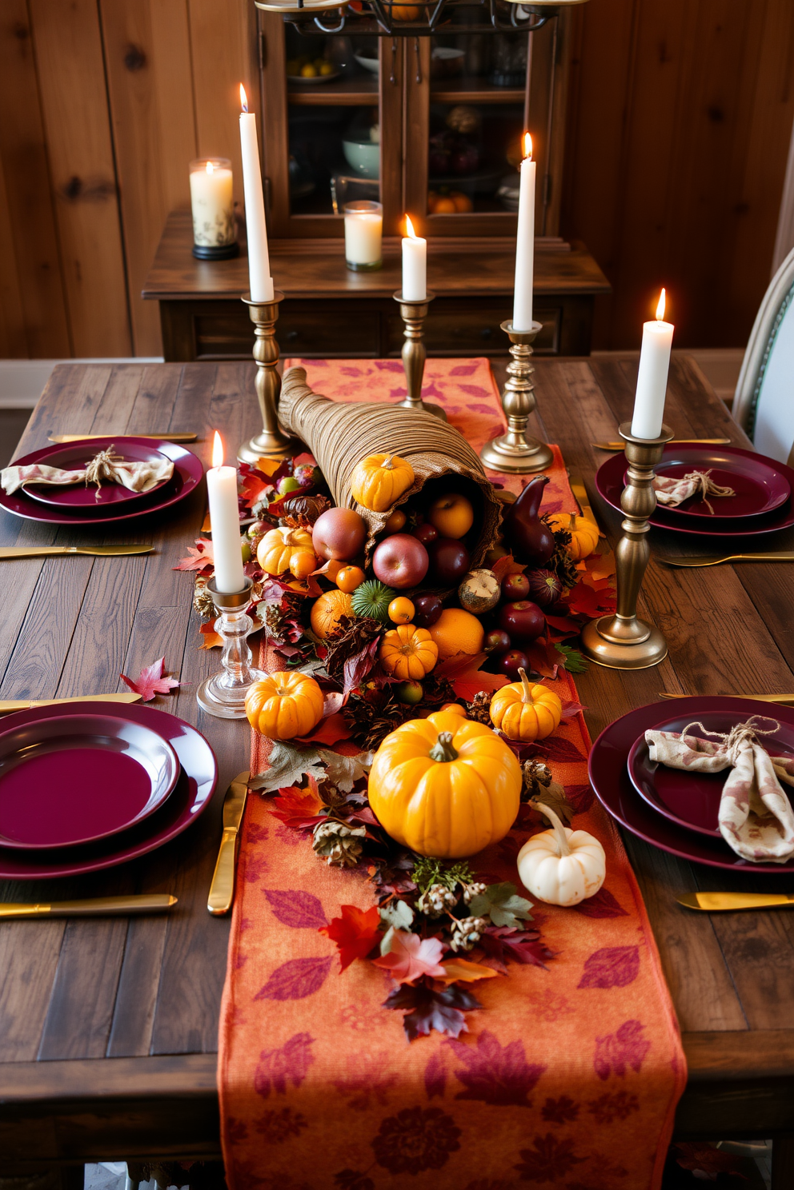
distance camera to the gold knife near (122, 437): 230.6 cm.
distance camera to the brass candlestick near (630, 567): 185.3 cm.
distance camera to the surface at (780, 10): 345.5 cm.
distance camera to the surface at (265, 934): 154.3 cm.
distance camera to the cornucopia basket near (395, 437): 191.4 cm.
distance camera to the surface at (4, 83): 345.3 cm.
